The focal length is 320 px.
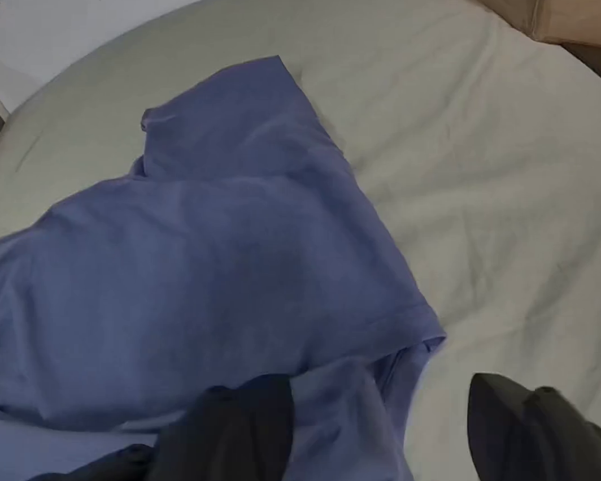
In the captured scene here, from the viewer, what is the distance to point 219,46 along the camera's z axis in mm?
439

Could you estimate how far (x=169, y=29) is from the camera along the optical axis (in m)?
0.595

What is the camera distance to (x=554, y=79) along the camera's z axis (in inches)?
9.91

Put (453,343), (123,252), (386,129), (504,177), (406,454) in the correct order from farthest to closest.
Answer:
(386,129) → (123,252) → (504,177) → (453,343) → (406,454)

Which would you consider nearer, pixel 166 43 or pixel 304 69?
pixel 304 69

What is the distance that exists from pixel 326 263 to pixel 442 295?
2.78 inches

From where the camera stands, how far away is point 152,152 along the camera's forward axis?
275mm

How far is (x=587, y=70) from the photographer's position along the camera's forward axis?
0.837 ft

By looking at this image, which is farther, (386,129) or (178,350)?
(386,129)

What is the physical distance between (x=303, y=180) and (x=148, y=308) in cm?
13.8

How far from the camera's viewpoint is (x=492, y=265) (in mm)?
170

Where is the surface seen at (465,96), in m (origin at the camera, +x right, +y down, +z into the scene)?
(0.149, -0.138, 0.254)

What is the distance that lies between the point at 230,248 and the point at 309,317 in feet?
0.234

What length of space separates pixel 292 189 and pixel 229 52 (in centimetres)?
31.6

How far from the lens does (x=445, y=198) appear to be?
203 millimetres

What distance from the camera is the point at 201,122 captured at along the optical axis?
0.288m

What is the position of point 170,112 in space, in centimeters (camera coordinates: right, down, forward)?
(-14.0, -13.0, 30.7)

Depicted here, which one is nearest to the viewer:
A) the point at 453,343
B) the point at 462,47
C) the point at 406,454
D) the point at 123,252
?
the point at 406,454

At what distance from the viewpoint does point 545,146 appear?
20.6cm

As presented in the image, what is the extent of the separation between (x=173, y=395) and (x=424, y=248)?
17.9 cm

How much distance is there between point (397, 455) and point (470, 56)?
38.7cm

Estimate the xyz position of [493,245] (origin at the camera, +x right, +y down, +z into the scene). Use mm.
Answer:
(121, 3, 176)
